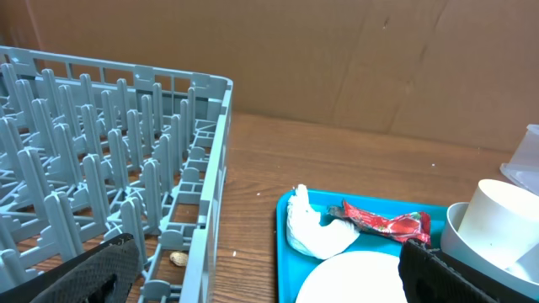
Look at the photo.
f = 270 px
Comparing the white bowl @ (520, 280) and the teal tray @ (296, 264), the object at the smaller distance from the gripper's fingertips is the teal tray.
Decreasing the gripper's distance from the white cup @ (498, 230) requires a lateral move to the right.
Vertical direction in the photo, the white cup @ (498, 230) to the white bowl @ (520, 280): down.
